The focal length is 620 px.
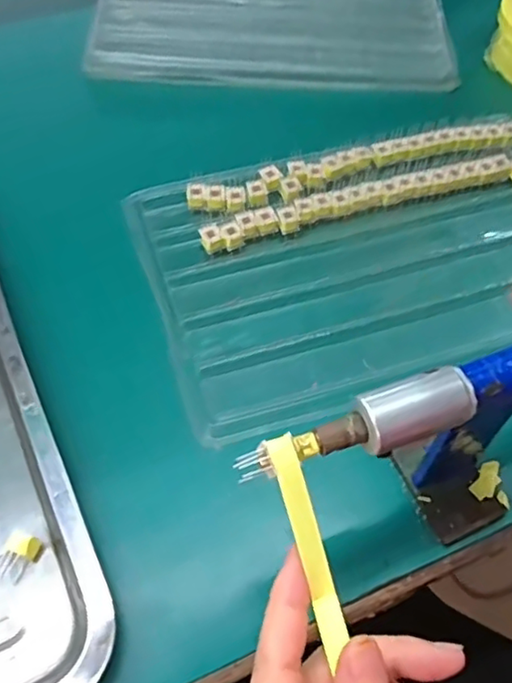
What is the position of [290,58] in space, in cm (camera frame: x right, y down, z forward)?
(3.2, -25.6, 56.8)

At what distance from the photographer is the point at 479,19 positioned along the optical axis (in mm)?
647

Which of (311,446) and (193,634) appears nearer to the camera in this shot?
(311,446)

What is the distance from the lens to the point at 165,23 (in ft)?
1.866

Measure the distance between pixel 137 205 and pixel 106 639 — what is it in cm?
28.8

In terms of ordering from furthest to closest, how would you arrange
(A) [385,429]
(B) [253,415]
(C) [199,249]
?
(C) [199,249] → (B) [253,415] → (A) [385,429]

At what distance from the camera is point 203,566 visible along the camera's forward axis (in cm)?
32.2

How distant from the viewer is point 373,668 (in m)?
0.210

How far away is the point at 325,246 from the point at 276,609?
29.3 centimetres

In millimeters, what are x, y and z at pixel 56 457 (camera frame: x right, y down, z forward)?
(-107, 62, 330)

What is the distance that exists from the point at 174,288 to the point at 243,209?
3.32 inches

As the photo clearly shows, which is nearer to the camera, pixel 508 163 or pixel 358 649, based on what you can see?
pixel 358 649

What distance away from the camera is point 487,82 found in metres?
0.620

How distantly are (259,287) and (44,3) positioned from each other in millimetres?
396

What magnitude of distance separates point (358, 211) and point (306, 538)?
0.293 m

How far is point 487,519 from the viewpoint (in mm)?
336

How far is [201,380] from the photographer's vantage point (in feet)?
1.229

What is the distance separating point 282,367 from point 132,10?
38.5 centimetres

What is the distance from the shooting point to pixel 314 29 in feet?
1.907

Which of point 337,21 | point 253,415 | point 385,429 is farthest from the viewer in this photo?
point 337,21

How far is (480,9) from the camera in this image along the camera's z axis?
0.651 meters

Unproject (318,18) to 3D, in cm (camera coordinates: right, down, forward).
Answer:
(5.9, -30.2, 58.7)
